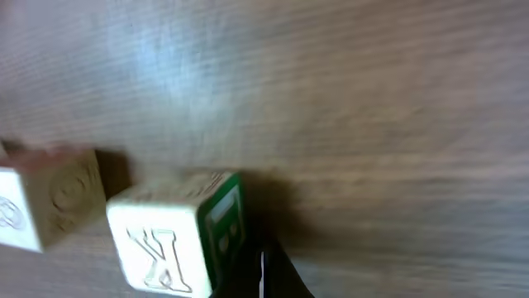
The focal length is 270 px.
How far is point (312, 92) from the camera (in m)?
0.079
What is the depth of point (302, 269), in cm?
9.6
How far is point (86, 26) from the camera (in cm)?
9.7
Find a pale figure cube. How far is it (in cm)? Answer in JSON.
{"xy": [175, 216], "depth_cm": 7.0}
